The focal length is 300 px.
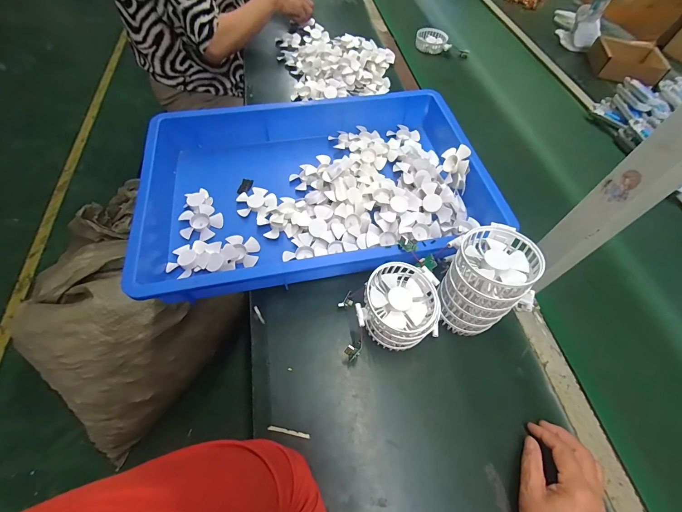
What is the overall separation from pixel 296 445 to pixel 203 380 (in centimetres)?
70.1

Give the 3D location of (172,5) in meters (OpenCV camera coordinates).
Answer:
(-0.378, -0.564, 0.683)

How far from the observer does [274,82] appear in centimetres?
74.5

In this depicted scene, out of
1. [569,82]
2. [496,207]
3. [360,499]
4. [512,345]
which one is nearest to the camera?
[360,499]

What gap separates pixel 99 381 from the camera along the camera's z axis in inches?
31.28

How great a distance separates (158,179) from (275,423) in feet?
1.473

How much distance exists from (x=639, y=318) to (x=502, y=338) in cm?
21.4

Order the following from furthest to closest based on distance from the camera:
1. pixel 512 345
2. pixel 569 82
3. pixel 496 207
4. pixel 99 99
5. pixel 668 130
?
pixel 99 99 > pixel 569 82 > pixel 496 207 > pixel 512 345 > pixel 668 130

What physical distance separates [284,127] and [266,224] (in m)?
0.229

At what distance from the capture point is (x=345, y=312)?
1.511 ft

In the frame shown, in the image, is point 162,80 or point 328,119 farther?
point 162,80

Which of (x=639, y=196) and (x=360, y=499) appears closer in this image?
(x=639, y=196)

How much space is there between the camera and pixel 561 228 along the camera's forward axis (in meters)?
0.369

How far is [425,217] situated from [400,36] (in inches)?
26.36

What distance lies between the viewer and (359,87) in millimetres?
716

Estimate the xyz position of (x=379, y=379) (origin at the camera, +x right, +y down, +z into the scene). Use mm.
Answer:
(53, 169, 417)

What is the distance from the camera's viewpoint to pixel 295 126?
62.1 centimetres

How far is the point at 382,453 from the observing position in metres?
0.377

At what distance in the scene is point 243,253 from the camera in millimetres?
491

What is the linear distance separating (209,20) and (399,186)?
59.4cm

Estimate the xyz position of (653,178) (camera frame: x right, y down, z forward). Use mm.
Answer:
(279, -69, 271)

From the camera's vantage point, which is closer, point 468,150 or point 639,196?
point 639,196

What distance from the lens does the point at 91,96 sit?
164.1 centimetres
